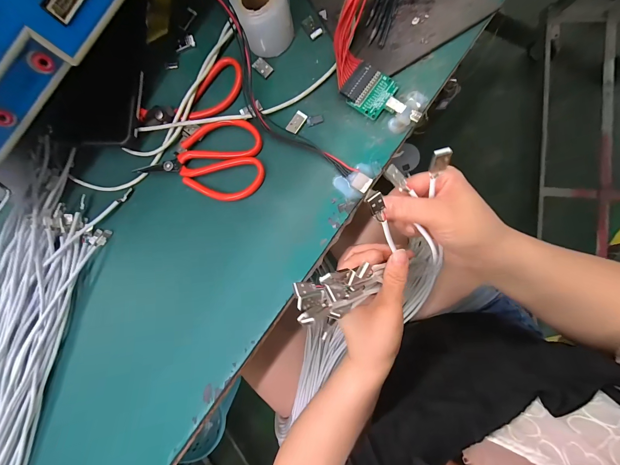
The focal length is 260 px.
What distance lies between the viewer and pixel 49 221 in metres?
0.257

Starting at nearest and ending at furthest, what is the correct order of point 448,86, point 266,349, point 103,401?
1. point 103,401
2. point 266,349
3. point 448,86

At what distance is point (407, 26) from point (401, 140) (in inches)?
4.04

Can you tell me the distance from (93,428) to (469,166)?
1.075 meters

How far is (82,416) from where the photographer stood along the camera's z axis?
0.959ft

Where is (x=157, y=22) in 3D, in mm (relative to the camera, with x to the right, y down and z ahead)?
(-155, -212, 267)

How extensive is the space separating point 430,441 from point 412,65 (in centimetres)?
29.9

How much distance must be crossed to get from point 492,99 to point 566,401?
3.751 feet

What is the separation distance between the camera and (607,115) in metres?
0.828

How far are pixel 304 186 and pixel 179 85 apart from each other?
16.5 centimetres

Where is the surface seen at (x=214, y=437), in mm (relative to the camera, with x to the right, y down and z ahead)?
(-287, 615, 791)

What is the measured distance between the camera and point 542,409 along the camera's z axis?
0.556ft

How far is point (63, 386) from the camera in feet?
0.878

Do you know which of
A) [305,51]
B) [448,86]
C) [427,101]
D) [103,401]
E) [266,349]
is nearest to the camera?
[427,101]

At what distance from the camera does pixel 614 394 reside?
158 millimetres

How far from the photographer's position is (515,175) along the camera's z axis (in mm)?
942

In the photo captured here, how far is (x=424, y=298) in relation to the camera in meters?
0.361

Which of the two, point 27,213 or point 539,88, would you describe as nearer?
point 27,213

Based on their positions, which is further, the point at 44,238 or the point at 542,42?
the point at 542,42

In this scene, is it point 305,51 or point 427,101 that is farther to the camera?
point 305,51

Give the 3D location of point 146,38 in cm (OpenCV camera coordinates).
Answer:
(-16.6, -19.7, 26.8)

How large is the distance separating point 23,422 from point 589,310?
0.533 metres

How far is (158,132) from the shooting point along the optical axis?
0.267 m
